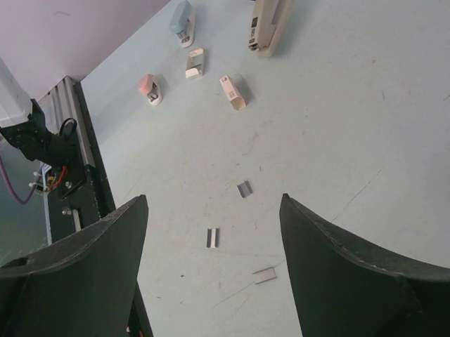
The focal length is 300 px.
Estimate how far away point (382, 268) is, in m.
0.07
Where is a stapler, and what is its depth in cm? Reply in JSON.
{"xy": [268, 38], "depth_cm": 47.9}
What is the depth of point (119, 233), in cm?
10.4
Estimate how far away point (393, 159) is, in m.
0.35
